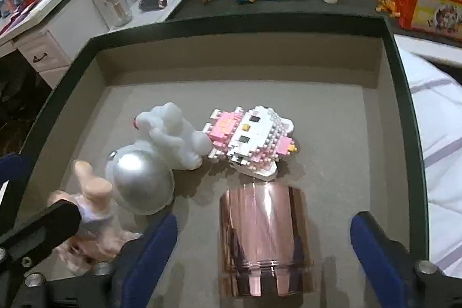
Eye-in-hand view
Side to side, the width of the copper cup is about 4.2 cm.
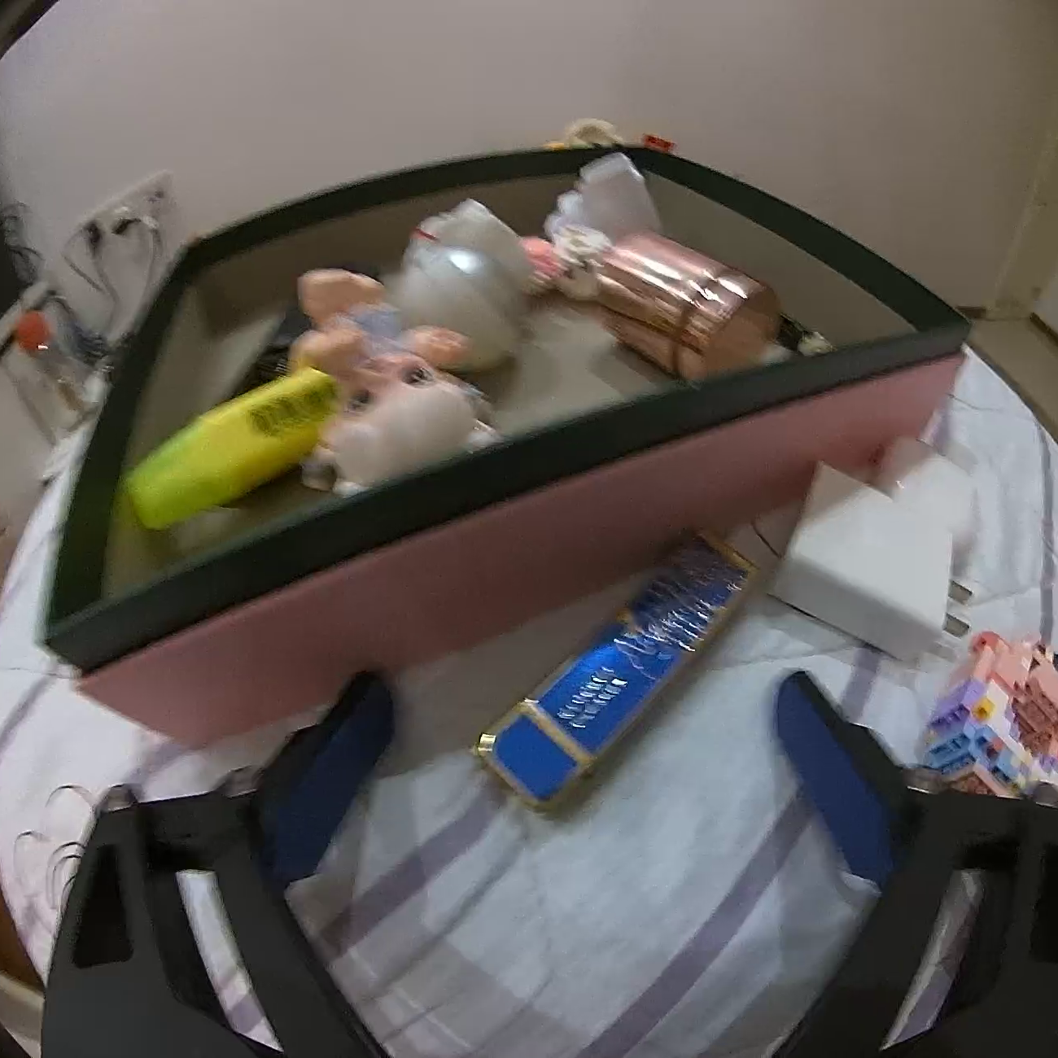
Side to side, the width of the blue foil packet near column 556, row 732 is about 1.9 cm.
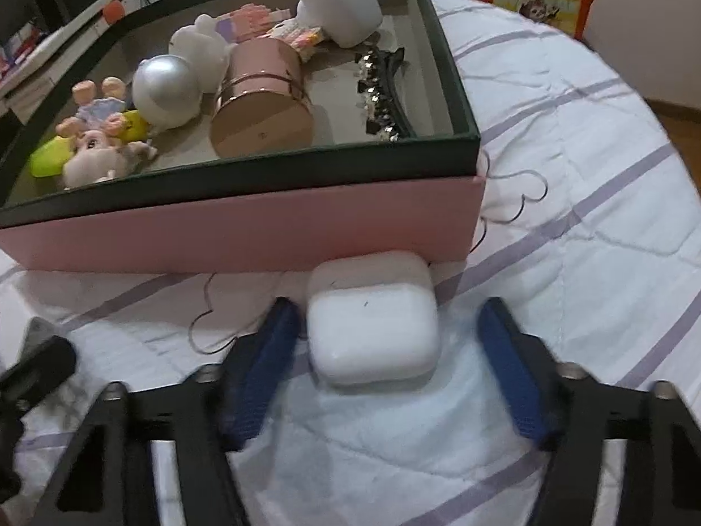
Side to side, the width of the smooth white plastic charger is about 4.0 cm.
